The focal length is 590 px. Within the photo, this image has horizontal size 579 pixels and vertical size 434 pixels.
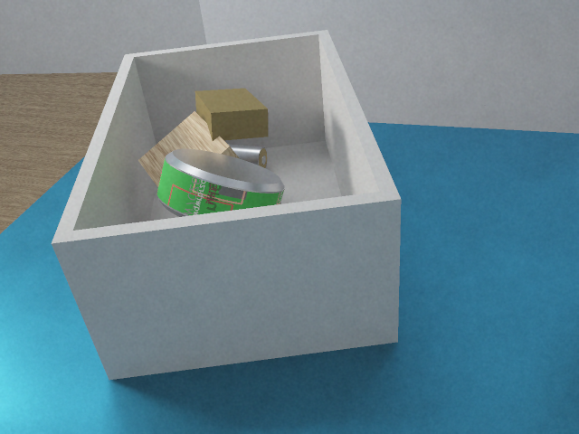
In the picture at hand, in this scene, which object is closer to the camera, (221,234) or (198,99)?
(221,234)

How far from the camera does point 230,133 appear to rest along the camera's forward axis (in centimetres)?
46.5

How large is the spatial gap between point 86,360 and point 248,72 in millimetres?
315

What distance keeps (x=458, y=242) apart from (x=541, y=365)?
13.2 cm

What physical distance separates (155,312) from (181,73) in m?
0.29

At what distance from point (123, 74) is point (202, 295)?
10.33 inches

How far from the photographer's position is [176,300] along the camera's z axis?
14.44 inches

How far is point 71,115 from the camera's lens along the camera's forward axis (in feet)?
8.90

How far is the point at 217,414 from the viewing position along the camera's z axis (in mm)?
373

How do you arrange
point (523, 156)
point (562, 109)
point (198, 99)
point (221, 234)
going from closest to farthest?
point (221, 234) < point (198, 99) < point (523, 156) < point (562, 109)

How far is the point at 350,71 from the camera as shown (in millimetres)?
917

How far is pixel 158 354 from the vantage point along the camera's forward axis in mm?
394

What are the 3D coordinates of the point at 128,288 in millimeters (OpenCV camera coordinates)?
(-97, 44, 358)

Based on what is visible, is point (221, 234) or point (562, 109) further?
point (562, 109)

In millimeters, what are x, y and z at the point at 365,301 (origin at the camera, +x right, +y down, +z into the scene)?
(49, 55, 382)

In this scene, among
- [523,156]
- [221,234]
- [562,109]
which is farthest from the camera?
[562,109]

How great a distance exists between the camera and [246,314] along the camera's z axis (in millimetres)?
379

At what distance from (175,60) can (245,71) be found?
6.9 cm

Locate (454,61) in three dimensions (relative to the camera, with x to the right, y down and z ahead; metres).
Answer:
(0.241, -0.228, 0.861)

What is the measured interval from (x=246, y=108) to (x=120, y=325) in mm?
196

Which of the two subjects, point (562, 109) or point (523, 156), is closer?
point (523, 156)

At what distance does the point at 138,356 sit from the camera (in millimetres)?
393

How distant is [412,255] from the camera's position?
47.9 centimetres
